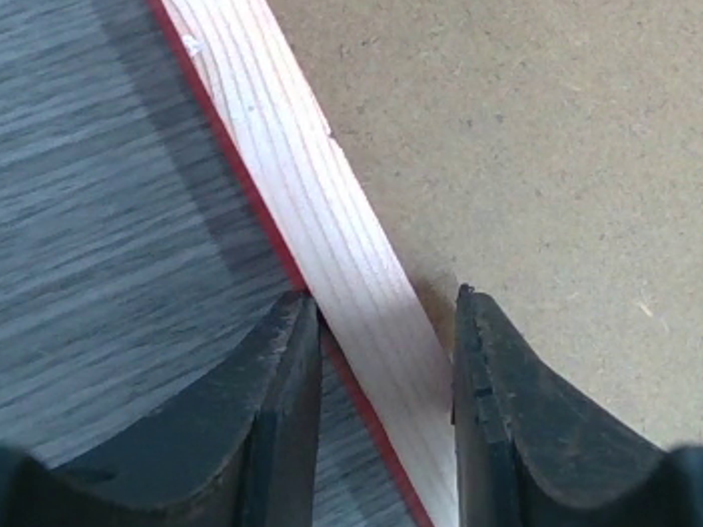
(1) distance camera the spot at [333, 127]
(Unit: centimeters)
Solution: I'd estimate 15.2 cm.
(2) Tell me how far it is between the spot at [679, 61] and the spot at [45, 243]. (Unit: centimeters)
Solution: Approximately 12.2 cm.
(3) The spot at [377, 139] from the spot at [165, 67], distance (centimeters)?
Solution: Around 3.9 cm.
